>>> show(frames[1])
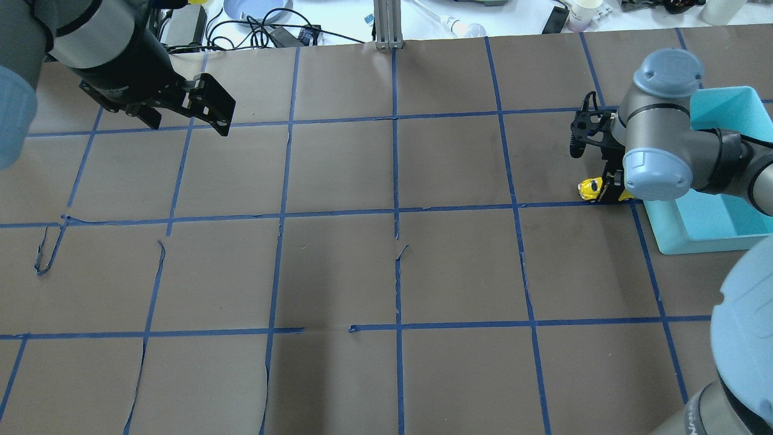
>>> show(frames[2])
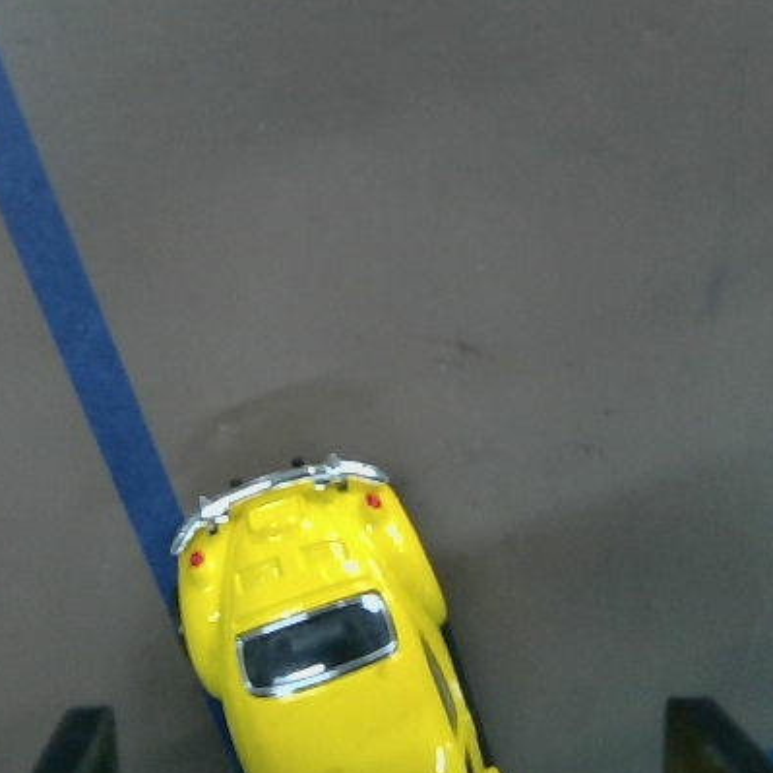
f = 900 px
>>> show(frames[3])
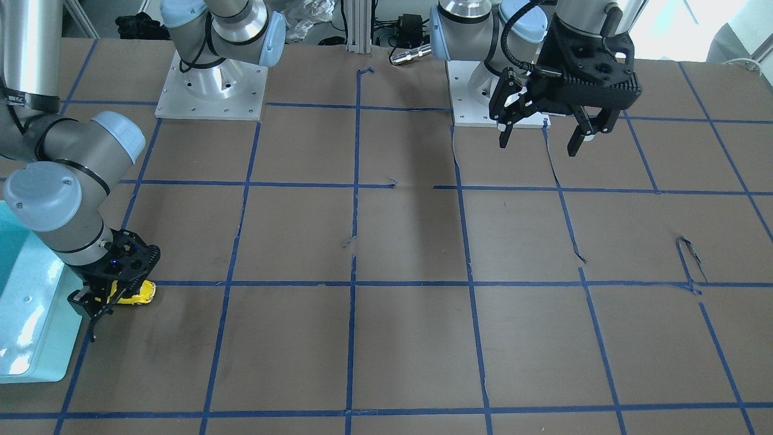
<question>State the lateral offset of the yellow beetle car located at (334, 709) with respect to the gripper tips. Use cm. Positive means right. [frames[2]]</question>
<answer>-0.9</answer>
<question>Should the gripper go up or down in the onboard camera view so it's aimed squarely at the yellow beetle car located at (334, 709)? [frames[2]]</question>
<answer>up</answer>
